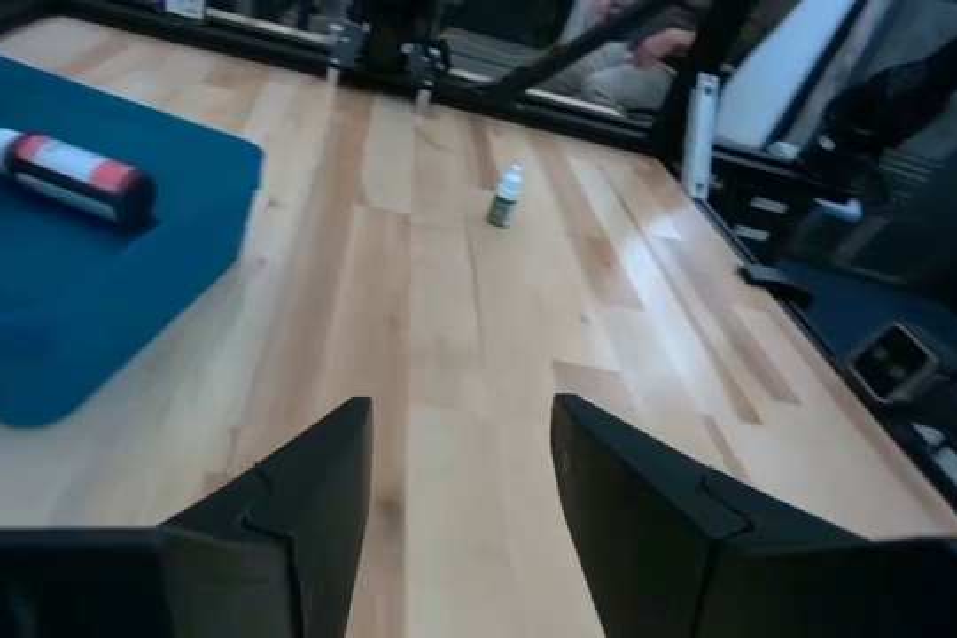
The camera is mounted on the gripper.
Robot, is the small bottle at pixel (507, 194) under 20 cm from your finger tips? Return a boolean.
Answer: False
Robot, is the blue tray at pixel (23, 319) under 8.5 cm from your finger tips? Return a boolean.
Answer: False
